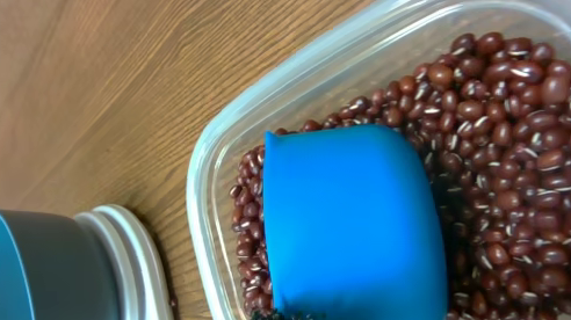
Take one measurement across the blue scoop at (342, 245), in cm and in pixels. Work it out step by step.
Actual size ≈ 5.0 cm
Endpoints: (269, 254), (440, 234)
Size in pixels = √((440 − 269)² + (254 − 234)²) = 172 px
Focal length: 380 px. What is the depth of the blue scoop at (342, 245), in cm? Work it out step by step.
Distance = focal length × actual size ÷ size in pixels = 380 × 5.0 ÷ 172 = 11.0 cm
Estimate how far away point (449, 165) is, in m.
0.12
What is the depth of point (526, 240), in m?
0.11
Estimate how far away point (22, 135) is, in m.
0.56
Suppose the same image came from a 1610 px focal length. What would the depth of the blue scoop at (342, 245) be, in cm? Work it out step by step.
Distance = focal length × actual size ÷ size in pixels = 1610 × 5.0 ÷ 172 = 46.8 cm
